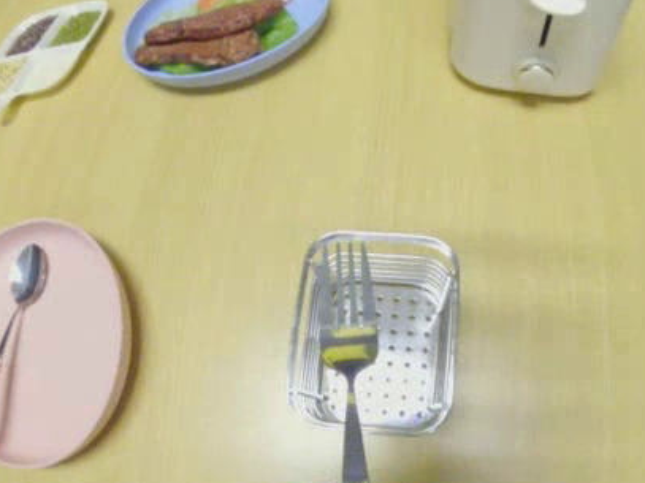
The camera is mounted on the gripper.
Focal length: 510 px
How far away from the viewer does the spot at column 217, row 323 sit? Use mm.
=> I'd estimate 350 mm.
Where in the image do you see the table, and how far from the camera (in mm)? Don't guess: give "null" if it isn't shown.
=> column 587, row 361, 302 mm
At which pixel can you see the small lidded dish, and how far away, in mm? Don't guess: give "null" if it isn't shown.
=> null
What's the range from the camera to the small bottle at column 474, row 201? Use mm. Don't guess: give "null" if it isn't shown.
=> null
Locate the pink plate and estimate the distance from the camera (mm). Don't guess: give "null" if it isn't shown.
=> column 76, row 330, 357 mm
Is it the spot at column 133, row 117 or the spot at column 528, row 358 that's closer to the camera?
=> The spot at column 528, row 358 is the nearer one.
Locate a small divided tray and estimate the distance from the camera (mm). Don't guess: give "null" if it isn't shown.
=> column 40, row 49, 491 mm
